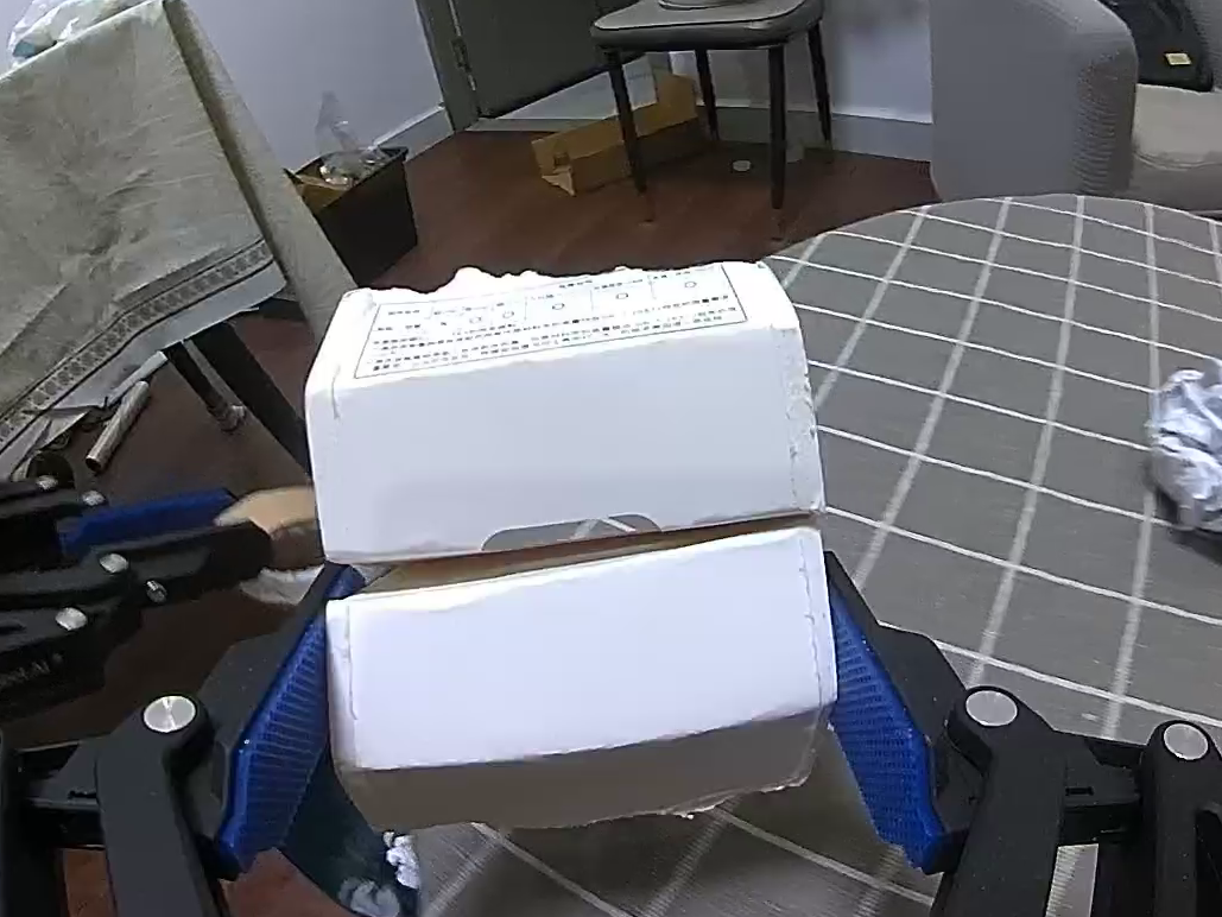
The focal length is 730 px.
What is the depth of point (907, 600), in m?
0.177
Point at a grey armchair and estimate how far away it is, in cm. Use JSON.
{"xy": [1039, 103], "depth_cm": 72.3}
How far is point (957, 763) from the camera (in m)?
0.065
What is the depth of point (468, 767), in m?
0.090
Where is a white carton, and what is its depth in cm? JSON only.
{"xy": [477, 413], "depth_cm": 10.2}
